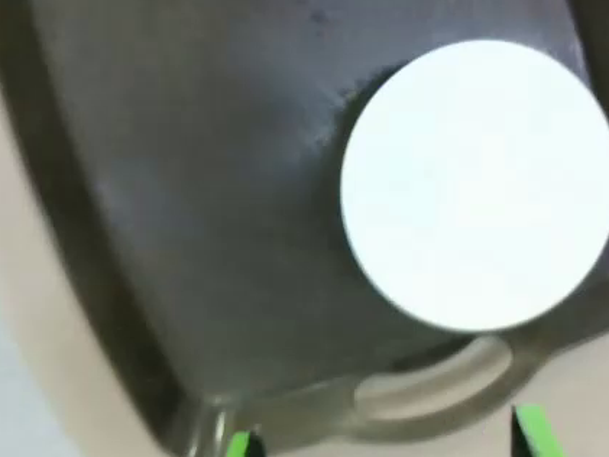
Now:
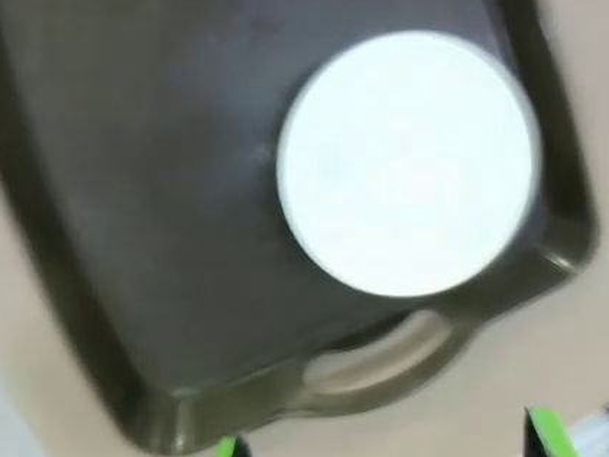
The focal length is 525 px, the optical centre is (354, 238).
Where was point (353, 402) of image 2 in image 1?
[401, 429]
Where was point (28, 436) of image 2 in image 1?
[53, 436]
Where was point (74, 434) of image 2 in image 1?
[102, 440]
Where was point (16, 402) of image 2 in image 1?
[43, 403]
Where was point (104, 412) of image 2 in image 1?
[136, 421]
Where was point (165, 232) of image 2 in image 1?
[212, 239]
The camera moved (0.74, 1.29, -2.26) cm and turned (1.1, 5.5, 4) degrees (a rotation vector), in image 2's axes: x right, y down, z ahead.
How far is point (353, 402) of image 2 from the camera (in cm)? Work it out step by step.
Same point in image 1: (401, 429)
Lens distortion: too large to triangulate
Estimated depth ≈ 29.6 cm
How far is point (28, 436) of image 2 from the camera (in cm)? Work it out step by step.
Same point in image 1: (53, 436)
Lens distortion: too large to triangulate
Estimated depth ≈ 25.1 cm
